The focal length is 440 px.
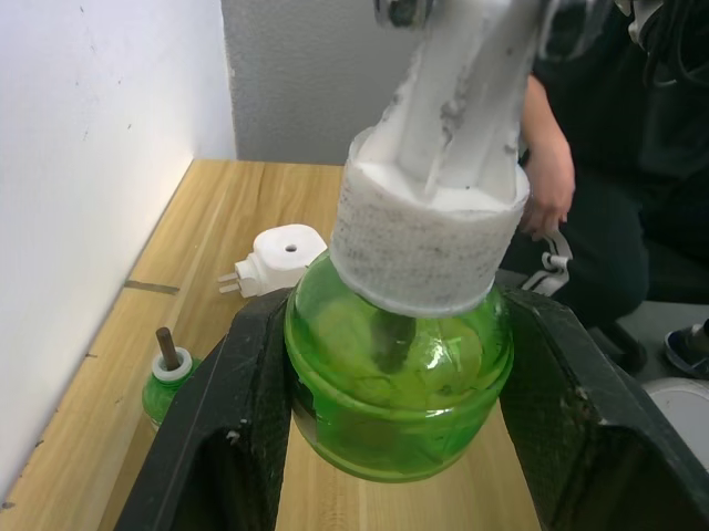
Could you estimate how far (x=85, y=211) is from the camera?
30.1 cm

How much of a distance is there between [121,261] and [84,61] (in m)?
0.15

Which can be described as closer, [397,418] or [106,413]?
[397,418]

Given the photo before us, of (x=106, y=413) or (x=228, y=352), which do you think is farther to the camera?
(x=106, y=413)

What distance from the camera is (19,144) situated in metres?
0.23

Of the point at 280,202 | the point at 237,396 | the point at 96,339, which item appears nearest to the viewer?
the point at 237,396

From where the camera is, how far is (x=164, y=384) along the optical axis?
0.24m

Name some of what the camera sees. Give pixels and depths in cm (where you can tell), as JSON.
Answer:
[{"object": "white mosquito repellent heater", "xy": [285, 256], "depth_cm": 33.9}, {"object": "green liquid bottle", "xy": [394, 387], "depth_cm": 6.6}, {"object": "white cap", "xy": [428, 227], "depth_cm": 5.5}, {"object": "person", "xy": [554, 165]}]

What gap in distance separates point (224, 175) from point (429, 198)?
1.562 ft

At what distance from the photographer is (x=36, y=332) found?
0.844 ft

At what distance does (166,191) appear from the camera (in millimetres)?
443

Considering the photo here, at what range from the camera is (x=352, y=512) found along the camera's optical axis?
0.24m

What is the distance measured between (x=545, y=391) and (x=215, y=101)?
61.2 cm

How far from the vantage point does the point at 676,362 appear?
0.95 m

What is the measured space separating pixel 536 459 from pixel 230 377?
50 mm

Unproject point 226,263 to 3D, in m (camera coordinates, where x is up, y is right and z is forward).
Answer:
(-0.001, -0.111, 0.384)

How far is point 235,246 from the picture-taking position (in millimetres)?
403

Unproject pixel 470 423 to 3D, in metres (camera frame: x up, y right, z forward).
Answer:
(-0.027, 0.020, 0.073)
